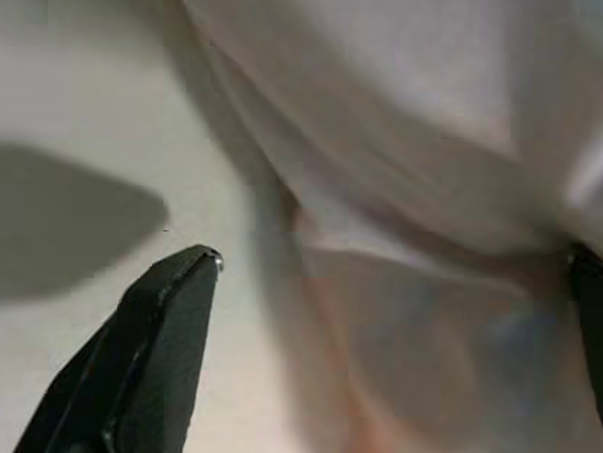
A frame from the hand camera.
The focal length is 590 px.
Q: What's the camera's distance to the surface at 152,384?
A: That's 8.1 centimetres.
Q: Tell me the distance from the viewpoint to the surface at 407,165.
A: Looks like 8.5 centimetres.
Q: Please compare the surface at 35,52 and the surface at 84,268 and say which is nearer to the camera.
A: The surface at 35,52, it seems.
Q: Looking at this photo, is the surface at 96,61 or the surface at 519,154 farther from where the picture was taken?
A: The surface at 96,61 is the farther one.
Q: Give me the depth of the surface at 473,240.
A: The depth is 9.9 centimetres.
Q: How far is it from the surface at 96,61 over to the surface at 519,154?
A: My estimate is 7.3 centimetres.
